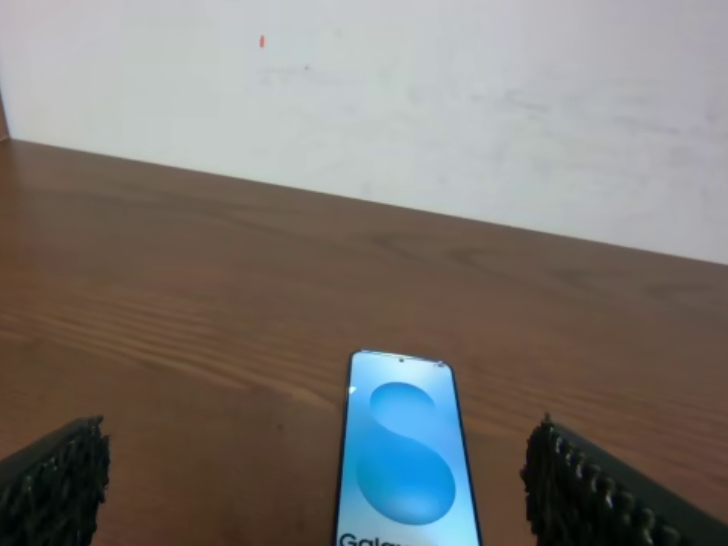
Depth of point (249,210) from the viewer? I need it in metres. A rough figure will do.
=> 0.55
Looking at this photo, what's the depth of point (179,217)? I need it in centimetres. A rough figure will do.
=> 51
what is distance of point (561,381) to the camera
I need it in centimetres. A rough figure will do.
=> 38
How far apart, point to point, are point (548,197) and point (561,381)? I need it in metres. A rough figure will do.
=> 0.27
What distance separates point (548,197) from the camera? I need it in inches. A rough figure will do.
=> 23
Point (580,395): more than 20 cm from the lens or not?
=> Yes.
